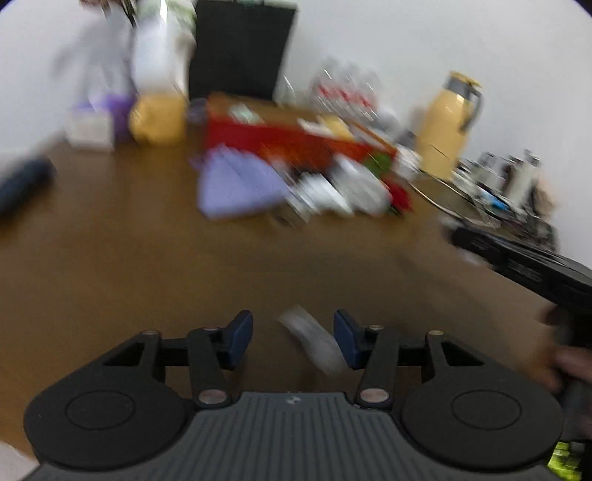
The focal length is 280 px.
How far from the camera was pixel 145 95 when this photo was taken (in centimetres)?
36.6

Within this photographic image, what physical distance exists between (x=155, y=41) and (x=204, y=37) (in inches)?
8.82

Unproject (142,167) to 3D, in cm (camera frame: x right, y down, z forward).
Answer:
(-21.4, -11.4, 33.5)

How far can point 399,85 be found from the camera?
2.339 feet

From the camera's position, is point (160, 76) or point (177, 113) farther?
point (177, 113)

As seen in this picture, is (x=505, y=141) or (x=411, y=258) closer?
(x=411, y=258)

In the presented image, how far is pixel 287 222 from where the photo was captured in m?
0.303

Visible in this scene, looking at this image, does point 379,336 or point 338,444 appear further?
point 379,336

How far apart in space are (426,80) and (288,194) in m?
0.773

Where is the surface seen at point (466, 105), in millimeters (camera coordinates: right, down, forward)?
(455, -380, 560)

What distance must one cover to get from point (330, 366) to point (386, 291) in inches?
4.20

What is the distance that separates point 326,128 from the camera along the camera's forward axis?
1.764 feet

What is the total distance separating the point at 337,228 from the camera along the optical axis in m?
0.320

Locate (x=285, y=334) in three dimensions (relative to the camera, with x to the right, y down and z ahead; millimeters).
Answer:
(-7, 61, 189)

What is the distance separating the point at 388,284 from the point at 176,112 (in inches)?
17.02

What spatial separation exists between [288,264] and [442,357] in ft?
0.603

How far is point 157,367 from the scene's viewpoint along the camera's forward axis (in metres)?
0.074

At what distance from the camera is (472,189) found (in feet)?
2.198

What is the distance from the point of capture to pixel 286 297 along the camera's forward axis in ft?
0.713

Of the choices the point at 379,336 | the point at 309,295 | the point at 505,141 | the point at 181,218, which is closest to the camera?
the point at 379,336

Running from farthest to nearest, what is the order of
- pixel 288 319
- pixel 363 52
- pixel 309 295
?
pixel 363 52 > pixel 309 295 > pixel 288 319

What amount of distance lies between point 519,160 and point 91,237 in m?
1.315

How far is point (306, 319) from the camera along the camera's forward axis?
0.205 meters
